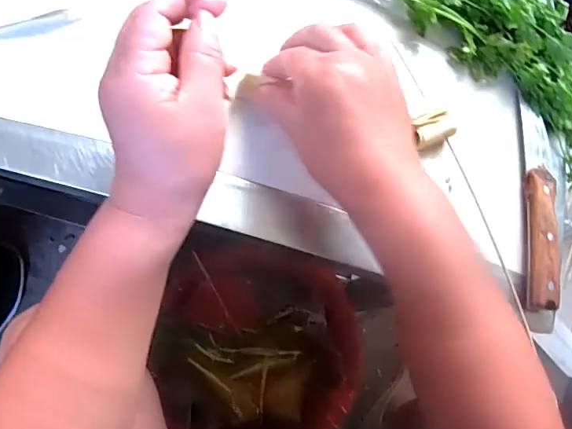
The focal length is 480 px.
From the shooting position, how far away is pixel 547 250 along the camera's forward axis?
1.180 feet

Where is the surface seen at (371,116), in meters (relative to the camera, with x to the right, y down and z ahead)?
(0.049, -0.057, 0.271)

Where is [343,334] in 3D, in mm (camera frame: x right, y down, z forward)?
(73, 149, 592)

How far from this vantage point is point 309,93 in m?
0.273

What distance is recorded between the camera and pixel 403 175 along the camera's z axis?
0.893ft

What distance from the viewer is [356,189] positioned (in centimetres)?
27.1

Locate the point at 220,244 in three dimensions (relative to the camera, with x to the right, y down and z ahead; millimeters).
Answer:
(-80, 36, 584)

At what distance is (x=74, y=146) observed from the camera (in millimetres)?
313

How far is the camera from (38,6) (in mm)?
332

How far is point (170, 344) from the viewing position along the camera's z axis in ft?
1.790

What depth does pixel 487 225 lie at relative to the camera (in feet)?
1.188

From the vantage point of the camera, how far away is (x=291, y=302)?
60.6cm

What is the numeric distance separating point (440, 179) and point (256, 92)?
162 millimetres
